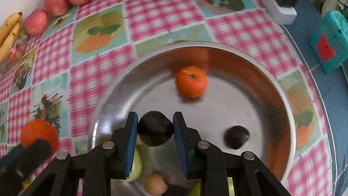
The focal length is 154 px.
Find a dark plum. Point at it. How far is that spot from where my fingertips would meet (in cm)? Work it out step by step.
Where the fingertips would meet: pixel (154, 119), depth: about 12.9 cm
Dark plum: pixel (156, 132), depth: about 10.7 cm
Ahead = object depth - fingertip depth = 10.7 - 12.9 = -2.2 cm
Right of the fingertips: about 0.0 cm
Down from the fingertips: about 0.3 cm
Straight-line distance = sqrt(ahead^2 + right^2 + down^2) = sqrt((-2.2)^2 + 0.0^2 + 0.3^2) = 2.2 cm
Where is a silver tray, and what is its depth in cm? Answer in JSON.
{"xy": [249, 65], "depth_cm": 15.2}
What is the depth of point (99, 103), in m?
0.17
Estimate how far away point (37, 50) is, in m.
0.30
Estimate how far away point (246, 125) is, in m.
0.15
